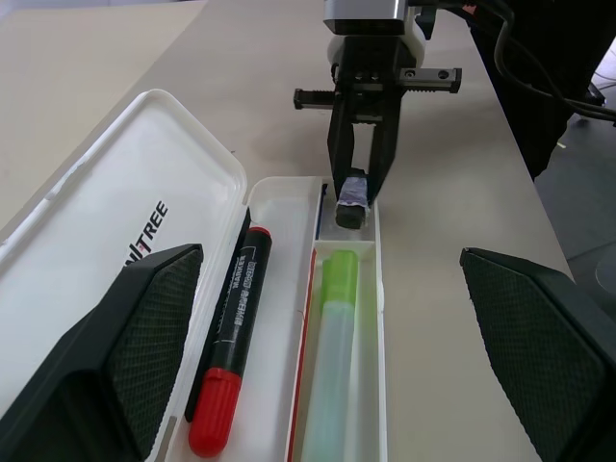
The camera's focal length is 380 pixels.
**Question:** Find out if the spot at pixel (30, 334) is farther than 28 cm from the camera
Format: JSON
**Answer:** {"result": false}

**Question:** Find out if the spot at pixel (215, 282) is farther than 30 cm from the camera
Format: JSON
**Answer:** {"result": false}

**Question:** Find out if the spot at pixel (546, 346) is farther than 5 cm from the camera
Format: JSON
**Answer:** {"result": true}

